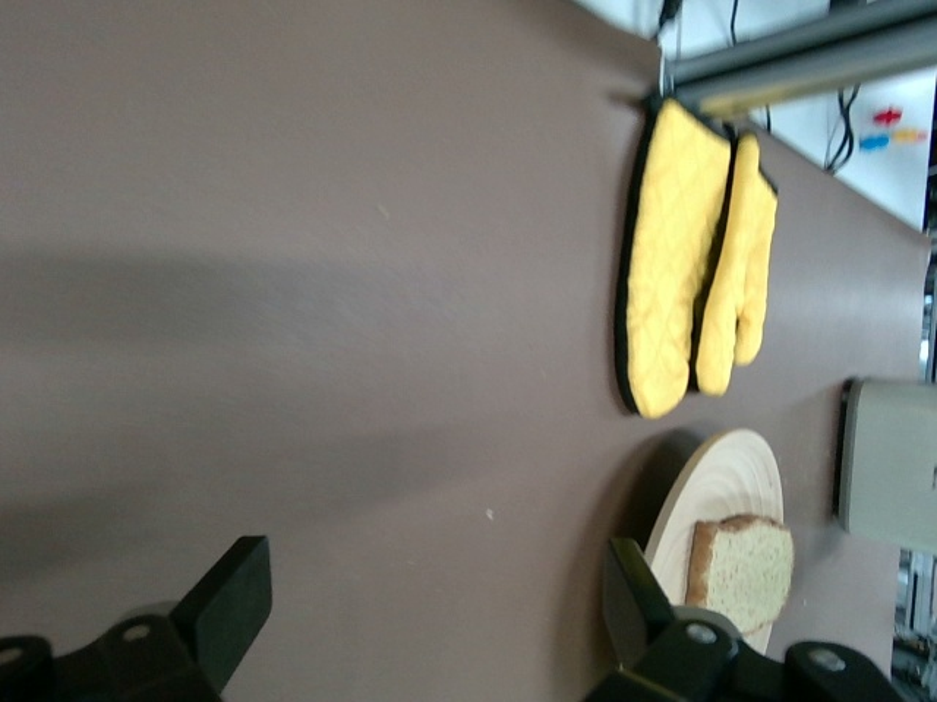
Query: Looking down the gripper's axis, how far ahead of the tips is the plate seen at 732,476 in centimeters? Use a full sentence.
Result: In the pointing direction, the distance still to close between the jaws and the plate seen at 732,476 is 34.3 cm.
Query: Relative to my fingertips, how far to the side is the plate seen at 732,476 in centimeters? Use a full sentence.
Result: With respect to the gripper tips, the lateral displacement of the plate seen at 732,476 is 24.5 cm to the right.
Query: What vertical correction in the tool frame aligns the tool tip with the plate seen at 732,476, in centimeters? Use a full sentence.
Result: In the end effector's frame, the vertical correction needed to align with the plate seen at 732,476 is 7.6 cm down.
